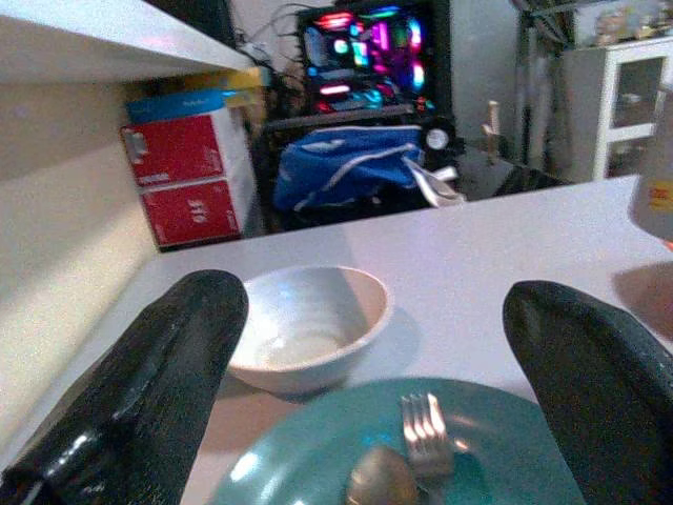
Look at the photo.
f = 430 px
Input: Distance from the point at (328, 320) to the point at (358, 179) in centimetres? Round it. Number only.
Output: 41
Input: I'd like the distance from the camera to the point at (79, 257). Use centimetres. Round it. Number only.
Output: 49
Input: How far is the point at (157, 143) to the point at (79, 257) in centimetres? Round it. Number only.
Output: 25
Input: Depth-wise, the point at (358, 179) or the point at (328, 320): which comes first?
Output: point at (328, 320)
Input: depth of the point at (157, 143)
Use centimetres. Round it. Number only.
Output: 67
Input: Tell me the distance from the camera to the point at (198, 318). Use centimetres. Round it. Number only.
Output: 8
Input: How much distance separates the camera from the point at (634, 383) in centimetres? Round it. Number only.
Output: 6
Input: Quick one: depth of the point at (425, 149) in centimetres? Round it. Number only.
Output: 99
